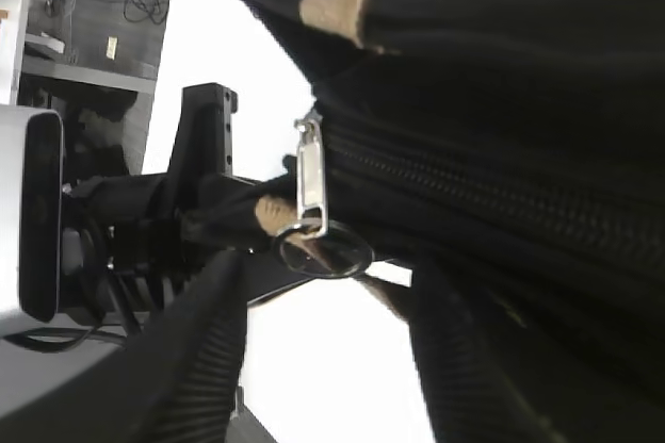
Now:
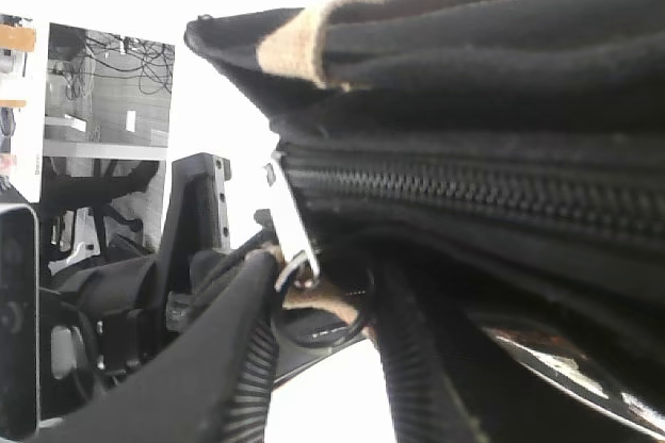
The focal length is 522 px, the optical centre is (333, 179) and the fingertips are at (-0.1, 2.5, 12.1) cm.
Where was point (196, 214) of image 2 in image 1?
[204, 140]
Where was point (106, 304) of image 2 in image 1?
[116, 211]
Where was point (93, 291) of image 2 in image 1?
[101, 199]
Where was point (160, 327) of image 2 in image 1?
[171, 237]
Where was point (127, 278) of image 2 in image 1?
[136, 190]
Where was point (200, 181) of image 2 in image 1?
[210, 110]
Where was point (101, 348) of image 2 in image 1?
[110, 251]
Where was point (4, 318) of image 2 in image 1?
[33, 210]
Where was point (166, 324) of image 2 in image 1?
[181, 234]
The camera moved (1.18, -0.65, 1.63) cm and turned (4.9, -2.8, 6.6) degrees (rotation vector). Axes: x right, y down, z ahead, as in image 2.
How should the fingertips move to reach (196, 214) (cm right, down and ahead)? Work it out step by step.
Same point in image 1: (204, 140)
Lens distortion: small
With the camera's turn undone = (204, 140) rotated by (-4.9, 2.8, -6.6) degrees = (230, 198)
Shift in x = 230 − 196 = 34 px
Pixels from centre = 230 − 333 = -103 px
Depth = (focal length × move right − pixels from centre × move ahead) ÷ shift = (522 × 1.18 − (-103) × 1.63) ÷ 34 = (615.96 − (-167.89)) ÷ 34 = 783.85 ÷ 34 = 23.1 cm
Right of the camera = (x − centre x) × depth ÷ focal length = (196 − 333) × 23.1 ÷ 522 = -6.1 cm
Down from the camera = (y − centre y) × depth ÷ focal length = (214 − 179) × 23.1 ÷ 522 = 1.5 cm
Offset = (right, down, depth) − fingertips = (-6.1, 1.5, 23.1) − (-0.1, 2.5, 12.1) = (-6.0, -1.0, 11.0) cm
Would closing now pinch that exact spot? no
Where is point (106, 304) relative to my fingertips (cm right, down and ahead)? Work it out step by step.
Same point in image 1: (116, 211)
Lens distortion: small
With the camera's turn undone = (116, 211) rotated by (-4.9, 2.8, -6.6) degrees = (151, 278)
Shift in x = 151 − 106 = 45 px
Pixels from centre = 151 − 333 = -182 px
Depth = (focal length × move right − pixels from centre × move ahead) ÷ shift = (522 × 1.18 − (-182) × 1.63) ÷ 45 = (615.96 − (-296.66)) ÷ 45 = 912.62 ÷ 45 = 20.3 cm
Right of the camera = (x − centre x) × depth ÷ focal length = (106 − 333) × 20.3 ÷ 522 = -8.8 cm
Down from the camera = (y − centre y) × depth ÷ focal length = (304 − 179) × 20.3 ÷ 522 = 4.9 cm
Offset = (right, down, depth) − fingertips = (-8.8, 4.9, 20.3) − (-0.1, 2.5, 12.1) = (-8.7, 2.4, 8.2) cm
Would closing now pinch that exact spot? no
